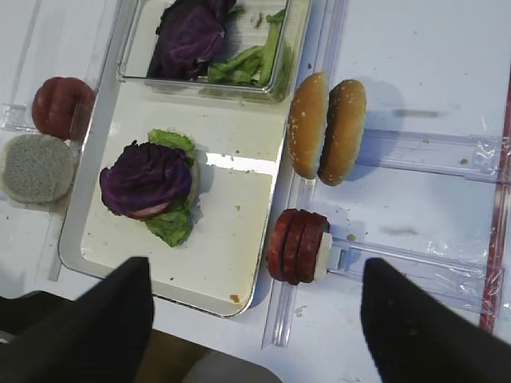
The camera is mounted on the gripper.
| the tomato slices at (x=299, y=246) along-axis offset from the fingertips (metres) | 0.182 |
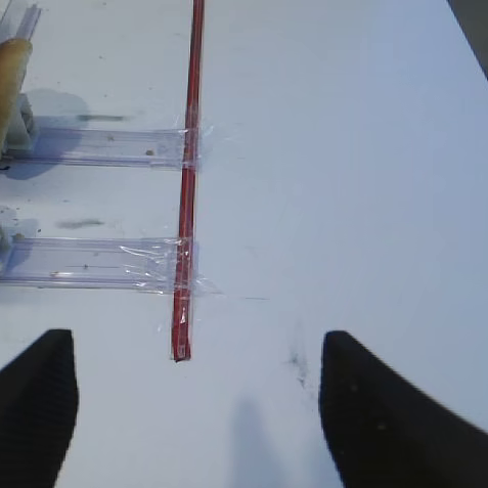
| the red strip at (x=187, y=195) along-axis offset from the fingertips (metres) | 0.257 |
